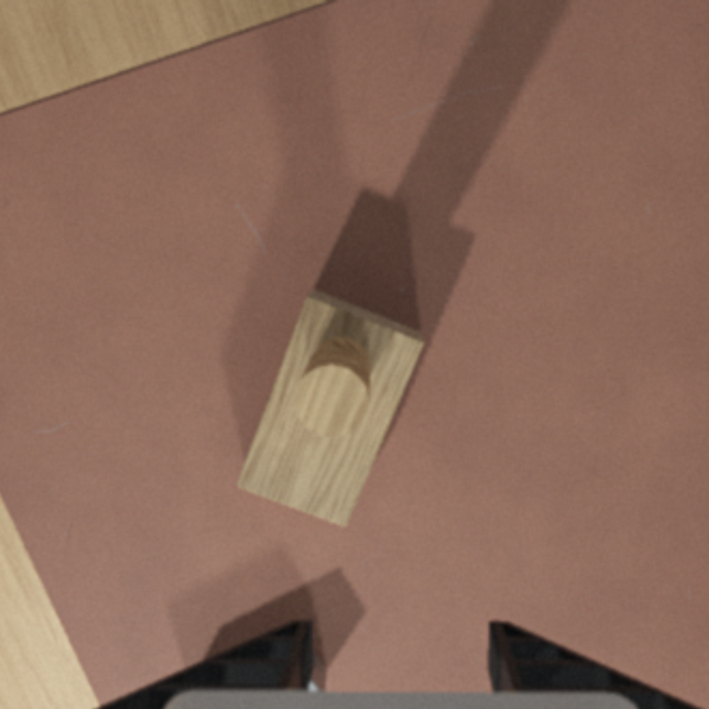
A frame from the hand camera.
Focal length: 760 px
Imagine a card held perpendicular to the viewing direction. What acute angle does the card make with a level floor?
11 degrees
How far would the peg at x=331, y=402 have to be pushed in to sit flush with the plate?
68 millimeters
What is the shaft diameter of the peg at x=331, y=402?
31 millimeters
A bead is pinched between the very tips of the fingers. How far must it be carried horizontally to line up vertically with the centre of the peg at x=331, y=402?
30 millimeters
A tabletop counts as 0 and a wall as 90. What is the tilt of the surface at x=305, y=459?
0 degrees
